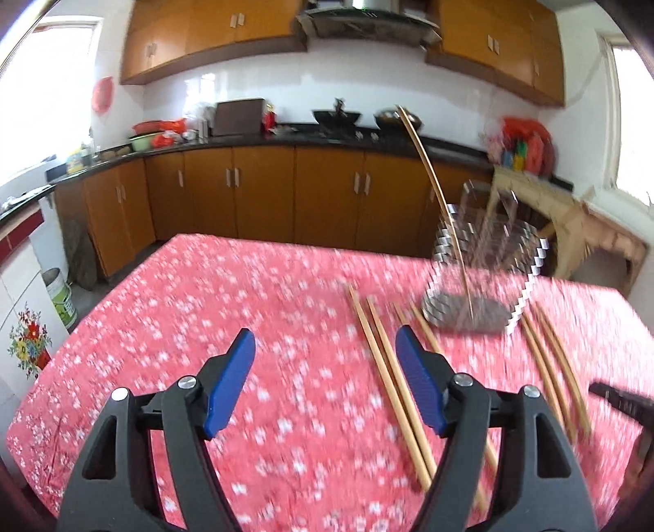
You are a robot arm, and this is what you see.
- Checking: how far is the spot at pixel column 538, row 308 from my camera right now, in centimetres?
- 30 cm.
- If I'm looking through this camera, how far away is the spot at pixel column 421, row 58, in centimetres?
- 126 cm.
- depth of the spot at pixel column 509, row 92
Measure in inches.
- 49 in.
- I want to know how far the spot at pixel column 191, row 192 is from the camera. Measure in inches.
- 55 in.
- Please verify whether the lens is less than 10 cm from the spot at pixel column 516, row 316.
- No.
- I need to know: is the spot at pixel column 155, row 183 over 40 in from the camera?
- Yes.
